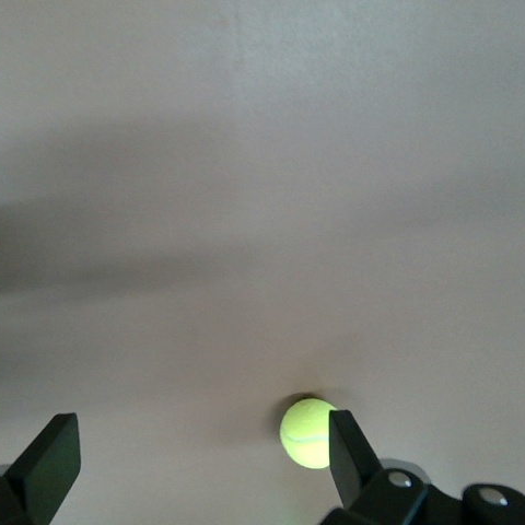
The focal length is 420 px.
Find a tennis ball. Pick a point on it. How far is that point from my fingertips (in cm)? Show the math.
Where the fingertips would meet: pixel (204, 418), depth ≈ 16.4 cm
Tennis ball: pixel (306, 420), depth ≈ 41.8 cm
Forward = object depth - fingertip depth = 41.8 - 16.4 = 25.4 cm
Right of the fingertips ≈ 8.5 cm
Down from the fingertips ≈ 9.5 cm
Total distance = sqrt(forward^2 + right^2 + down^2) = sqrt(25.4^2 + 8.5^2 + 9.5^2) = 28.4 cm
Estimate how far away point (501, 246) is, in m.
0.407
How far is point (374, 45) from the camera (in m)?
0.331
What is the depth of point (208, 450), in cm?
47.4
